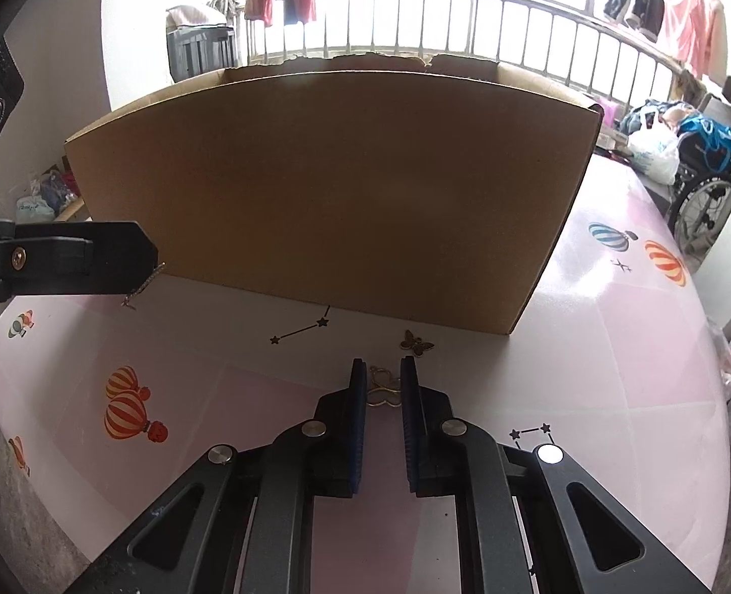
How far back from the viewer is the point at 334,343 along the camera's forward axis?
0.475 feet

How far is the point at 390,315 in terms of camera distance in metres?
0.153

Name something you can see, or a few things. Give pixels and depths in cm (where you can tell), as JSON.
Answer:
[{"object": "darker butterfly charm", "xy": [416, 343], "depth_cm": 14.4}, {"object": "gold open-work butterfly charm", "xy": [385, 389], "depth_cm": 12.7}, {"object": "pink table cover", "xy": [607, 340], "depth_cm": 13.9}, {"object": "box", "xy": [329, 188], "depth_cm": 10.8}, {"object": "wheelchair", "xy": [701, 210]}]

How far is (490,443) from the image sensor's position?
0.229 feet

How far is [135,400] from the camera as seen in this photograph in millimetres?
116

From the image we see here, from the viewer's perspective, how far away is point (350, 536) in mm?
85

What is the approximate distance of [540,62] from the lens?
1.152 meters

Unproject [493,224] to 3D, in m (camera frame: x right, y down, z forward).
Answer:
(0.045, -0.026, 0.101)

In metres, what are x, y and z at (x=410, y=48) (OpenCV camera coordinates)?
(0.233, -1.446, 1.354)

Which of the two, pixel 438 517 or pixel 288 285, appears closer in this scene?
pixel 438 517

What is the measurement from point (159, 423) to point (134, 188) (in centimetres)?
12.7

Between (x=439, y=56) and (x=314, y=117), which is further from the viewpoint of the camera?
(x=439, y=56)

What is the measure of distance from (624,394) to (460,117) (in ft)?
0.513

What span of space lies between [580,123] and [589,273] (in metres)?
0.152

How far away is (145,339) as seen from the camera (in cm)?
14.4

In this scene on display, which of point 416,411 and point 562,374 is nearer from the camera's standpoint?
point 416,411

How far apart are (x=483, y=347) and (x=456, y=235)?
6.2 cm

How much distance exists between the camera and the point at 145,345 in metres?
0.141
